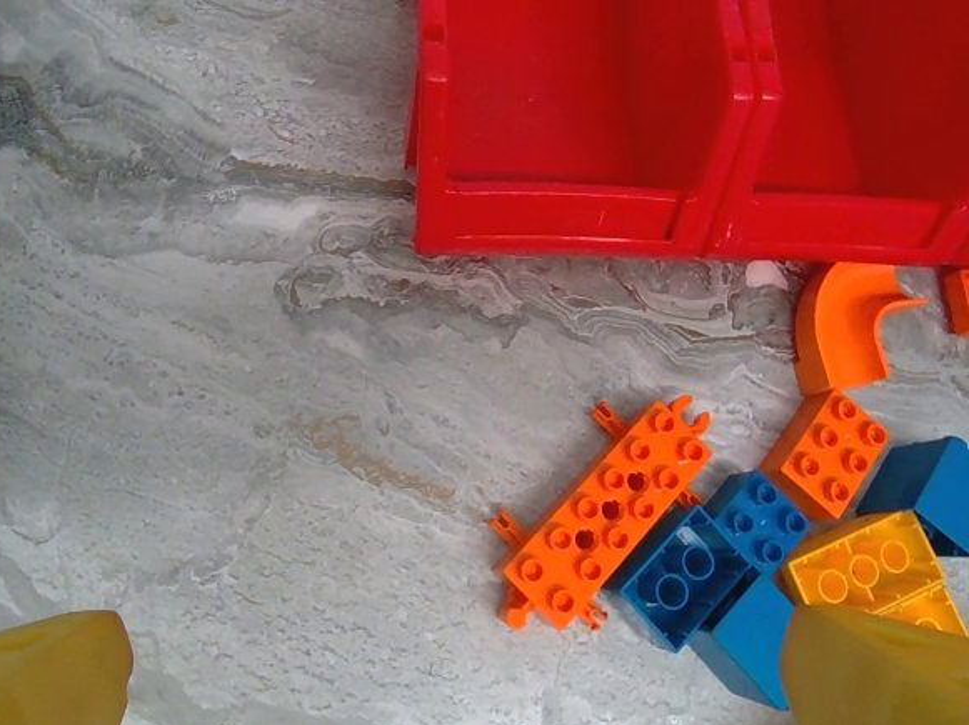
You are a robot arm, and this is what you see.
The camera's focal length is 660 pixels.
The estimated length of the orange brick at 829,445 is 5 centimeters.
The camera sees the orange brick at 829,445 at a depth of 27 centimeters.
